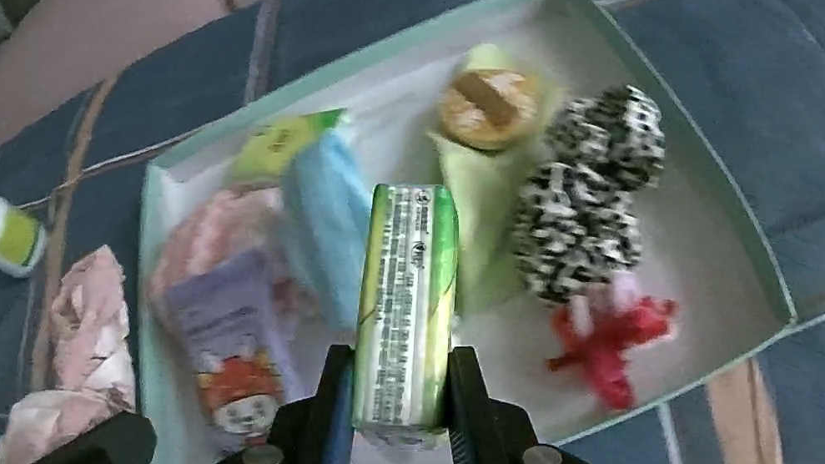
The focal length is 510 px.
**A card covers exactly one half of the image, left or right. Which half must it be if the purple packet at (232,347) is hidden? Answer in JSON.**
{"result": "left"}

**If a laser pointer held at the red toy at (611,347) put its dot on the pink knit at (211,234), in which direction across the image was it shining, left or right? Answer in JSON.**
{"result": "left"}

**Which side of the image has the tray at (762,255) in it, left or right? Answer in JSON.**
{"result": "right"}

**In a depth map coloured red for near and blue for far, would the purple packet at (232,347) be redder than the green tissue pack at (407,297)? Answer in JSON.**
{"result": "no"}

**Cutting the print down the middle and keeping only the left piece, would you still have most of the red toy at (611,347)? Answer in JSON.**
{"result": "no"}

